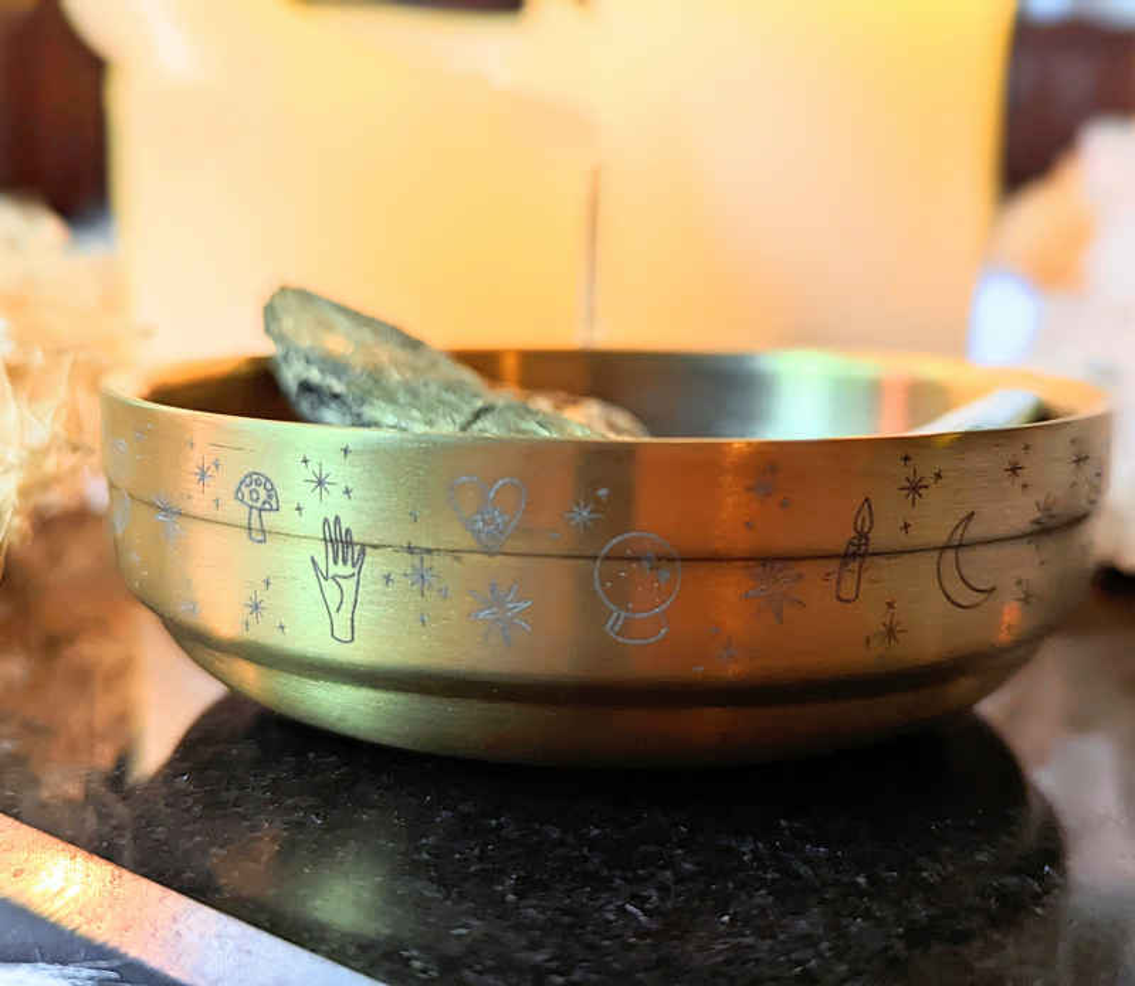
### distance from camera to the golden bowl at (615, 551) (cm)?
roughly 18.4 cm

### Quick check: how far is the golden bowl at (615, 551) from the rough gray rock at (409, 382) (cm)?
roughly 5.3 cm

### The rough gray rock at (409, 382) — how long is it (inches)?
roughly 2.0 in

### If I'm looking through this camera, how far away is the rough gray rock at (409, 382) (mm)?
roughly 226 mm

